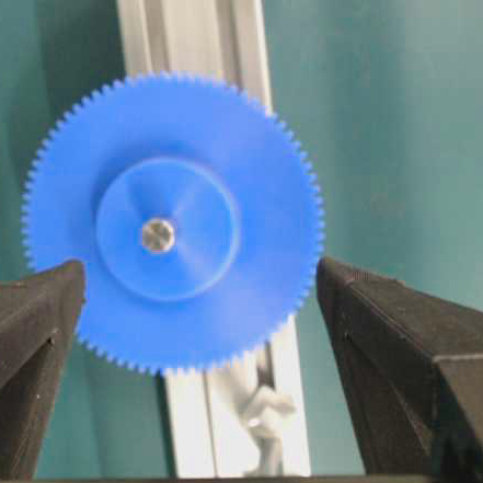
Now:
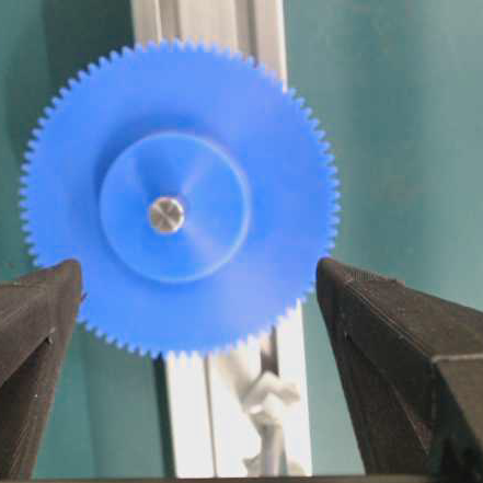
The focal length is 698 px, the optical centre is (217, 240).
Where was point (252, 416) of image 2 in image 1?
[250, 430]
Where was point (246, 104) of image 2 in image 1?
[232, 130]
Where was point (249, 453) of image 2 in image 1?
[248, 466]
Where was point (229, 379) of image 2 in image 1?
[227, 394]
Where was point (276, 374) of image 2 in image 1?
[273, 387]
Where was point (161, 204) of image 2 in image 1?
[152, 225]
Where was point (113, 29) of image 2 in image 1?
[105, 63]
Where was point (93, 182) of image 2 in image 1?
[90, 208]
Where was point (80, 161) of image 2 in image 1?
[77, 188]
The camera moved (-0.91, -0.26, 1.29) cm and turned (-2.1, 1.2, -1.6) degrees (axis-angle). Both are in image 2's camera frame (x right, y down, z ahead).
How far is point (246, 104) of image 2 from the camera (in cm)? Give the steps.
Match in image 1: (232, 130)
Lens distortion: small
Without the rotation = (232, 130) rotated by (2.1, -1.2, 1.6) degrees = (221, 104)
Shift in x = 221 - 246 = -25 px
Pixels from centre = 221 - 217 = 4 px
Depth = (focal length * move right - pixels from centre * move ahead) / shift = (698 * (-0.91) - 4 * 1.29) / (-25) = (-635.18 - 5.16) / (-25) = -640.34 / (-25) = 25.6 cm
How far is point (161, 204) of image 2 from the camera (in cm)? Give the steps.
Match in image 1: (152, 225)
Lens distortion: small
Without the rotation = (152, 225) rotated by (2.1, -1.2, 1.6) degrees = (138, 197)
Shift in x = 138 - 161 = -23 px
Pixels from centre = 138 - 217 = -79 px
Depth = (focal length * move right - pixels from centre * move ahead) / shift = (698 * (-0.91) - (-79) * 1.29) / (-23) = (-635.18 - (-101.91)) / (-23) = -533.27 / (-23) = 23.2 cm
